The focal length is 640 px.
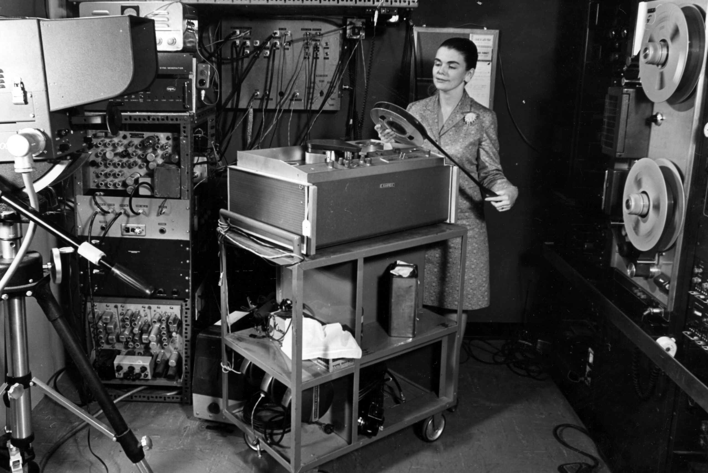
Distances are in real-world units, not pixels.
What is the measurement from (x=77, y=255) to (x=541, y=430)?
86.7 inches

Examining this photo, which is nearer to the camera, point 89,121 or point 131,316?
point 89,121

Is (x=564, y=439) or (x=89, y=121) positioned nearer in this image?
(x=89, y=121)

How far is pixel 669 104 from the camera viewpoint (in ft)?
6.77

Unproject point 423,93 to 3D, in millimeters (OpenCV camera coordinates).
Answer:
(366, -751, 3352)

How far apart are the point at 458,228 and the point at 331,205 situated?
2.03ft

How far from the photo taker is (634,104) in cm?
227

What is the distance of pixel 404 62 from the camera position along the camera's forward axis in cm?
336

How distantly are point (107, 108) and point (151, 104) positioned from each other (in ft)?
3.23

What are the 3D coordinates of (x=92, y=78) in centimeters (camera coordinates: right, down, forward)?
(-66, -40, 161)

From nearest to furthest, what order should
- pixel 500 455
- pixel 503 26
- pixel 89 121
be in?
pixel 89 121 → pixel 500 455 → pixel 503 26

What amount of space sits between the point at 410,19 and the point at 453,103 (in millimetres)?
725

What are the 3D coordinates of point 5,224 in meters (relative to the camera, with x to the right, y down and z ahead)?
(-0.95, -0.03, 1.74)

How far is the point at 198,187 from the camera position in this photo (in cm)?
302

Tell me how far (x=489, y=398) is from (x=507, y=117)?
1497mm

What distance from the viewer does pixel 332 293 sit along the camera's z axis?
2316mm

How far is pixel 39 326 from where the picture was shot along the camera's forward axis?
285cm

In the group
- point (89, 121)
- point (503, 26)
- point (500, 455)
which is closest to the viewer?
point (89, 121)

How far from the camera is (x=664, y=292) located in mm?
2082

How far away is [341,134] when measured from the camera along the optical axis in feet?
11.4

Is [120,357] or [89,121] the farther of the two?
[120,357]

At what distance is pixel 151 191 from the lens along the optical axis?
9.16 feet

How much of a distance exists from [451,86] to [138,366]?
1845 millimetres
